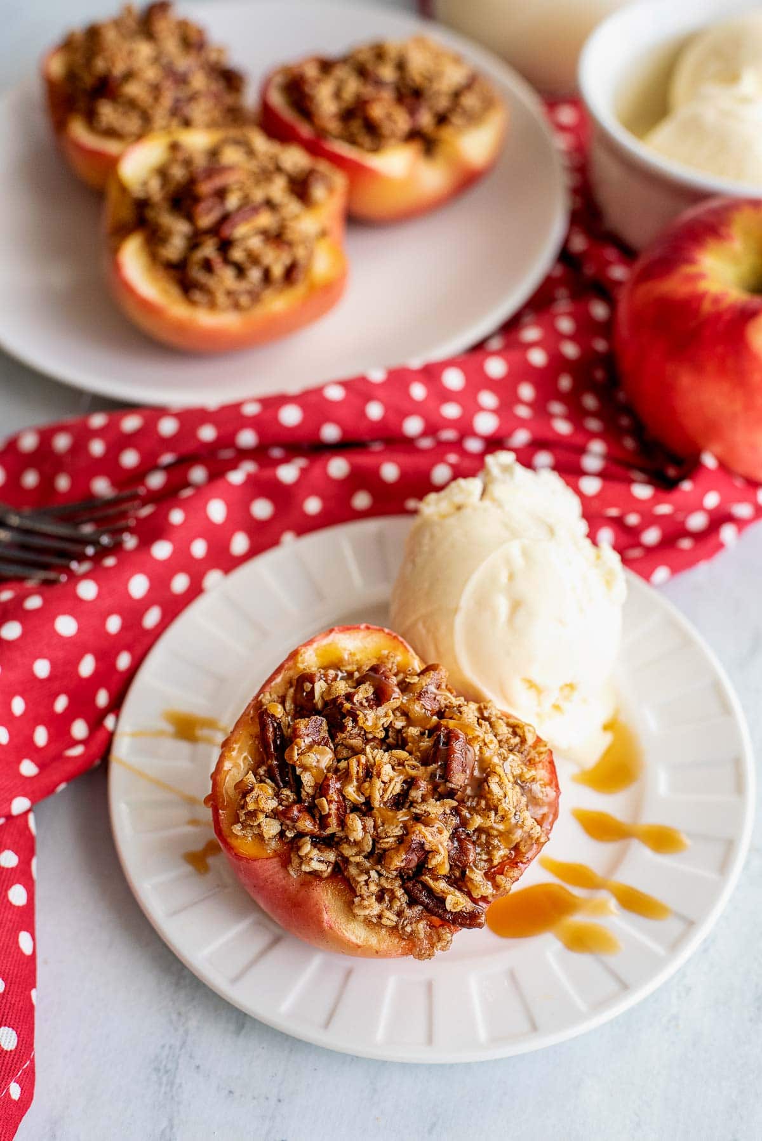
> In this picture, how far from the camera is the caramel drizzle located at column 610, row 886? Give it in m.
roughly 0.375 m
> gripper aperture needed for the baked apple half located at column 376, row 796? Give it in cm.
roughly 7.0 cm
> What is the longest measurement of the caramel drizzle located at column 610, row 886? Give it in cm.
roughly 3.2 cm
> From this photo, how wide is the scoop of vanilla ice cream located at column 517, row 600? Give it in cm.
roughly 5.3 cm
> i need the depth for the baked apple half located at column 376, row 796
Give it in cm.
roughly 35.1 cm
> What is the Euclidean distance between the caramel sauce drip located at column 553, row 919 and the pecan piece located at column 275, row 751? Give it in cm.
roughly 7.4 cm
